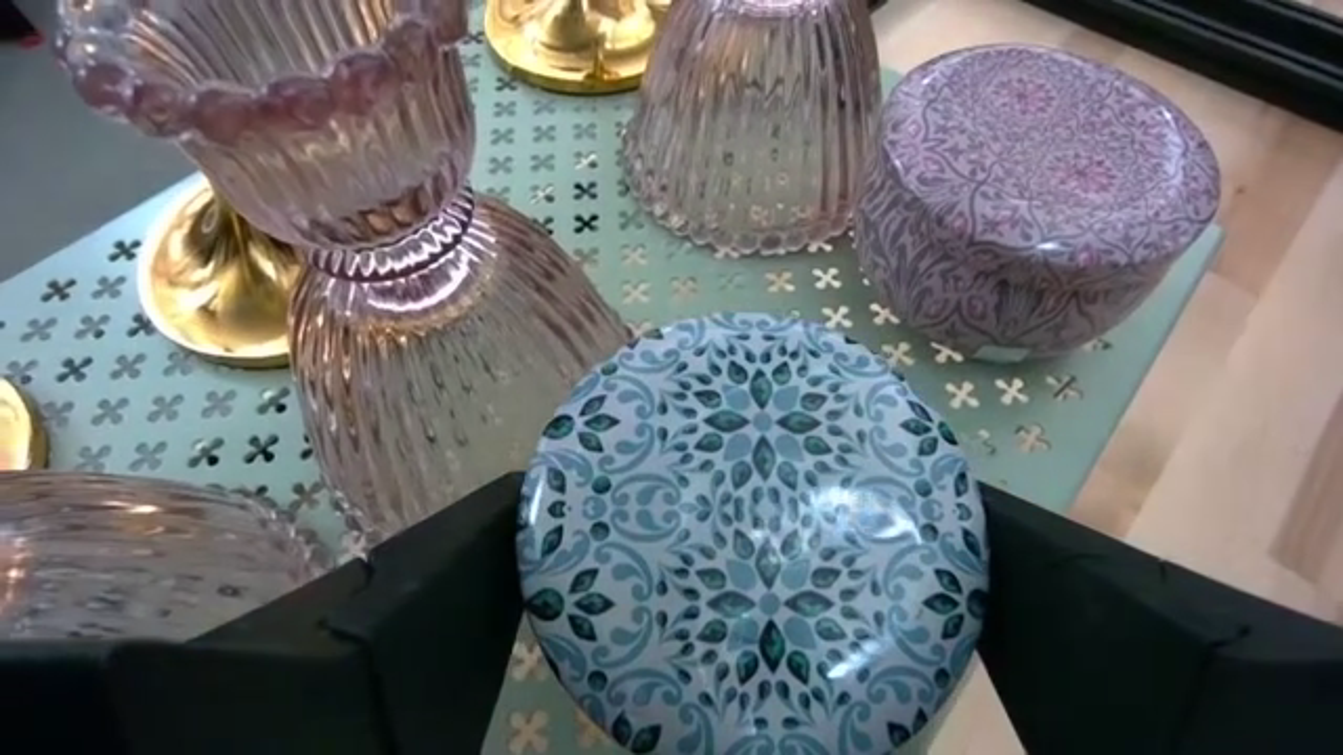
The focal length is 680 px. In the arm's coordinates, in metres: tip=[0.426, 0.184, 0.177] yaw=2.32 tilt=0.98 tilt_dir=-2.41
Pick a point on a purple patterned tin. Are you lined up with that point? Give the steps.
Purple patterned tin: at (1039, 191)
Spot straight below the gripper: (740, 503)
Offset right in the picture ≈ 0.051 m
Offset up in the picture ≈ 0.044 m
Picture right, in the arm's axes = (cos(yaw), sin(yaw)) = (cos(2.32), sin(2.32)) = (-0.681, 0.732)
Picture up, in the arm's axes = (-sin(yaw), cos(yaw)) = (-0.732, -0.681)
Move = offset right * picture right + offset up * picture up = 0.051 * (-0.681, 0.732) + 0.044 * (-0.732, -0.681) = (-0.067, 0.007) m
Goal = tip + move = (0.426, 0.184) + (-0.067, 0.007) = (0.359, 0.191) m
Distance to move = sqrt((-0.067)^2 + 0.007^2) = 0.067 m
Lined up (within 0.02 m)? 0.067 >= 0.02, so no
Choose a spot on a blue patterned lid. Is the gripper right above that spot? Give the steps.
Blue patterned lid: at (756, 554)
Spot straight below the gripper: (740, 503)
Offset right in the picture ≈ -0.001 m
Offset up in the picture ≈ -0.019 m
Picture right, in the arm's axes = (cos(yaw), sin(yaw)) = (cos(2.32), sin(2.32)) = (-0.681, 0.732)
Picture up, in the arm's axes = (-sin(yaw), cos(yaw)) = (-0.732, -0.681)
Move = offset right * picture right + offset up * picture up = -0.001 * (-0.681, 0.732) + (-0.019) * (-0.732, -0.681) = (0.015, 0.012) m
Goal = tip + move = (0.426, 0.184) + (0.015, 0.012) = (0.441, 0.196) m
Distance to move = sqrt(0.015^2 + 0.012^2) = 0.019 m
Lined up (within 0.02 m)? 0.019 < 0.02, so yes
